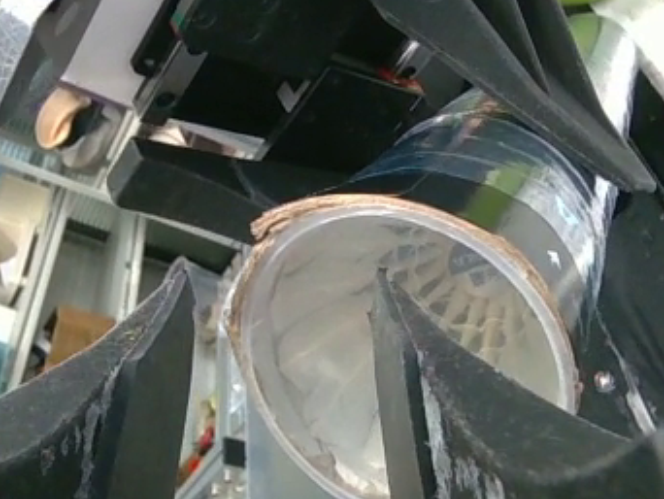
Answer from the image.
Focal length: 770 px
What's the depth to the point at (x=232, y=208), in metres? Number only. 0.230
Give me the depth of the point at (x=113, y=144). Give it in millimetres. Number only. 2949
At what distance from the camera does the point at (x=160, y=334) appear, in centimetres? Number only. 12.1
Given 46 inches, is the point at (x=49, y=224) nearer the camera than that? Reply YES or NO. NO
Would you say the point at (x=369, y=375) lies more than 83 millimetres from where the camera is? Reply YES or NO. YES
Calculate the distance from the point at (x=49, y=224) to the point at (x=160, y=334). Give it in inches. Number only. 110.2
